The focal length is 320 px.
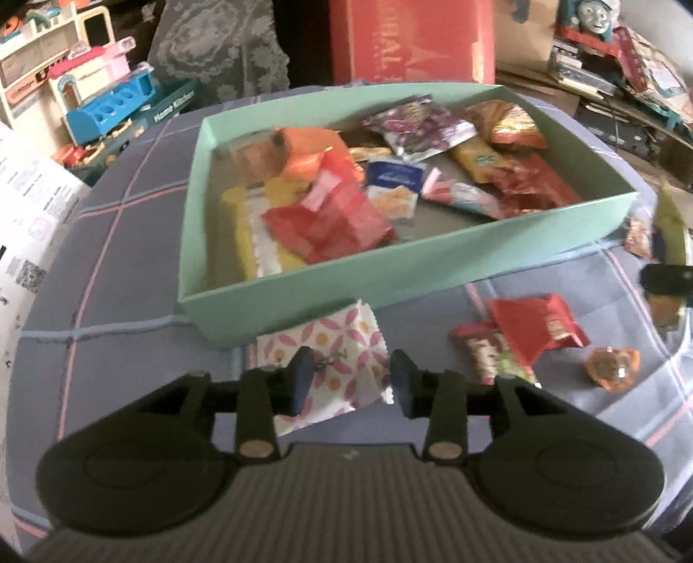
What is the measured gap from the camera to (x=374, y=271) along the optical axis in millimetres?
174

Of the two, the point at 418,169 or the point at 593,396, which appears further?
the point at 418,169

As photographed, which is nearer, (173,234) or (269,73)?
(173,234)

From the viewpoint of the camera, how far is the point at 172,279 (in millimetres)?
228

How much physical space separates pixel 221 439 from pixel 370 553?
0.496 ft

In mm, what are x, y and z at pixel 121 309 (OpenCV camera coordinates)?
(-183, 25, 211)

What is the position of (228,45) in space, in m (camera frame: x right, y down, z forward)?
(-0.351, -0.677, 0.709)

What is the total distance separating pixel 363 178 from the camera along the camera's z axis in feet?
0.880

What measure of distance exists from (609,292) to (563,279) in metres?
0.051

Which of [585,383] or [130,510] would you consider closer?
[130,510]

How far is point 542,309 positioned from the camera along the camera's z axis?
184mm

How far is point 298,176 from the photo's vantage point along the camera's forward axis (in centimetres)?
24.2

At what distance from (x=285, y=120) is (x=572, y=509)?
1.211 ft

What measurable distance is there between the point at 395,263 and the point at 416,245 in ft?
0.050

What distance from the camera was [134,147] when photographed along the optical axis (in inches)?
15.40

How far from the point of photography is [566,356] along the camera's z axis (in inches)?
7.07

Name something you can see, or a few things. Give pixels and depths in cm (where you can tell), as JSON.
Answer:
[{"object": "orange sweet", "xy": [612, 368], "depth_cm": 15.2}, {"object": "green box", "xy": [402, 272], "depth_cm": 18.3}, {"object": "toy train", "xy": [594, 21]}]

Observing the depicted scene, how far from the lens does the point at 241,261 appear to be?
7.98 inches
